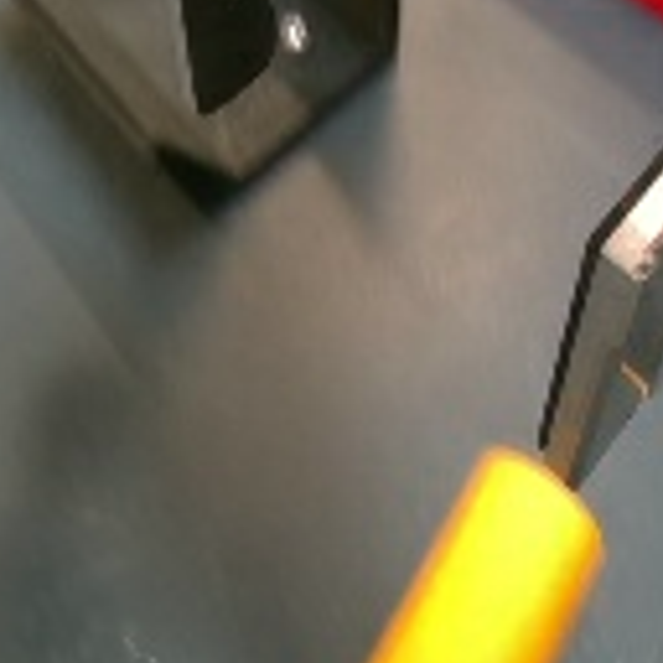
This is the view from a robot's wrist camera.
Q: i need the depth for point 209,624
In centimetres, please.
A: ~21.0 centimetres
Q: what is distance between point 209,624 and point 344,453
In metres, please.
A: ~0.052 metres
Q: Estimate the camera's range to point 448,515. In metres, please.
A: ~0.223 metres
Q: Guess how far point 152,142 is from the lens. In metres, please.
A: ~0.236 metres
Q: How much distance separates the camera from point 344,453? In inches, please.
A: ~9.1 inches
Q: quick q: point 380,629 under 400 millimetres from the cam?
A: yes
